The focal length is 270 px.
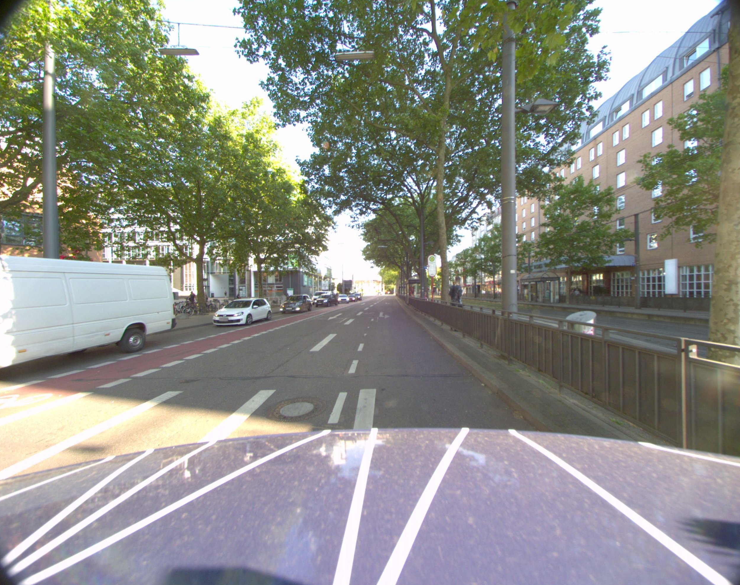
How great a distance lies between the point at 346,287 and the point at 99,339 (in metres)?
62.9

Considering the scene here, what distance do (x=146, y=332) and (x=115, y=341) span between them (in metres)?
0.95

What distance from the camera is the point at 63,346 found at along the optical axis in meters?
6.13

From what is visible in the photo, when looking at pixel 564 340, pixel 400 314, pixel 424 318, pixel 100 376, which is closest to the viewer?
pixel 564 340

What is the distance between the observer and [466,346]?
7267 millimetres

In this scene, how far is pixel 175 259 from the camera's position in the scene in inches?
1011

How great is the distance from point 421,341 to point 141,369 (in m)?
7.57

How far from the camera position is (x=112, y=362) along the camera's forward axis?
7.34 m

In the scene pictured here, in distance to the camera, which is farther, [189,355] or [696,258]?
[696,258]

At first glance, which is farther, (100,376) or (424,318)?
(424,318)

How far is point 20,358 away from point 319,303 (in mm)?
27728

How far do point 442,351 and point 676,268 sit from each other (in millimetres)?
34904

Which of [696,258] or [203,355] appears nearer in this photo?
[203,355]

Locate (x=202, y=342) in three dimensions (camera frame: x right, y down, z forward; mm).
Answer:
(-6162, 1865, 9986)

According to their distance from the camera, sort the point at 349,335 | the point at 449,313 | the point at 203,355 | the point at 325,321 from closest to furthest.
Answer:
the point at 203,355, the point at 449,313, the point at 349,335, the point at 325,321

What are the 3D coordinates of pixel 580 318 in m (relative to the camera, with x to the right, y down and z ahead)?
(12.58, 1.54, 15.81)

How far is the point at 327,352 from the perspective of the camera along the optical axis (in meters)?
7.65

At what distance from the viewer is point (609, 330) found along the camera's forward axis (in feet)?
36.1

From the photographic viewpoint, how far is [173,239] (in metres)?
22.6

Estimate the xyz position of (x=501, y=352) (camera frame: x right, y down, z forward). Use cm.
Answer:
(256, 117, 517)

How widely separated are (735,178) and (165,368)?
9.45 m

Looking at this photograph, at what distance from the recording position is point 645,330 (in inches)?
431

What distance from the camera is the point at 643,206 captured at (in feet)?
97.9
